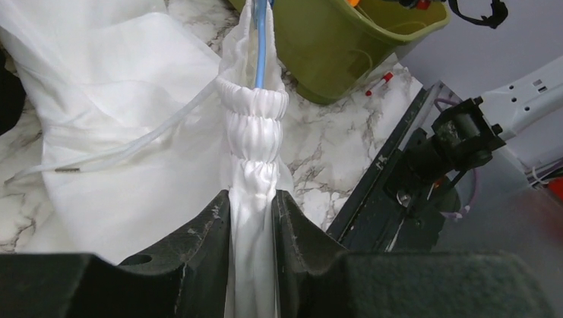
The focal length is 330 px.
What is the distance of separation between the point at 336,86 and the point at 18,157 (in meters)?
0.405

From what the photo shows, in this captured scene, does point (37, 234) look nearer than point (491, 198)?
Yes

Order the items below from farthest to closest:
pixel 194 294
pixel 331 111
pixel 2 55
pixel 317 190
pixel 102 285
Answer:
1. pixel 331 111
2. pixel 317 190
3. pixel 2 55
4. pixel 194 294
5. pixel 102 285

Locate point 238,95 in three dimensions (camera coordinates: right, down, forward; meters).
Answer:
(-0.018, -0.027, 0.137)

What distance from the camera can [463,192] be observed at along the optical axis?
609 millimetres

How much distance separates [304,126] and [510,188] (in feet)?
1.609

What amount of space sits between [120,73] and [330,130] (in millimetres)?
312

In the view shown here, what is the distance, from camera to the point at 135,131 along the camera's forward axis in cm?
31.5

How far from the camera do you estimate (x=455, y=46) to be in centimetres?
72.1

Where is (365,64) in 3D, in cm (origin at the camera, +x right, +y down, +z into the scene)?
(11.6, -13.2, 46.1)

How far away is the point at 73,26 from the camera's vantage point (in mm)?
345

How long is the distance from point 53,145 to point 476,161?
0.501 m

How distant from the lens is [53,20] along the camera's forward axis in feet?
1.085

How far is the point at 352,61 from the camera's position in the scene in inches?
17.86

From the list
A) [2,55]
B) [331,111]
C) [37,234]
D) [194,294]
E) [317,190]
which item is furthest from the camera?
[331,111]

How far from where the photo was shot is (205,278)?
85 mm

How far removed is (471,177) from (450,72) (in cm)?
25.9

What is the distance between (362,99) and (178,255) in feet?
1.893

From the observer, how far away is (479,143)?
447 mm

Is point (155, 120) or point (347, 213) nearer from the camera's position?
point (155, 120)

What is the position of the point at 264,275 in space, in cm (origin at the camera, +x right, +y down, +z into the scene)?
(-0.6, 4.4, 12.6)

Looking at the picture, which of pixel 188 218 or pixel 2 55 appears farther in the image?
pixel 2 55

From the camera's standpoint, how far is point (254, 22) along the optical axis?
0.157 m
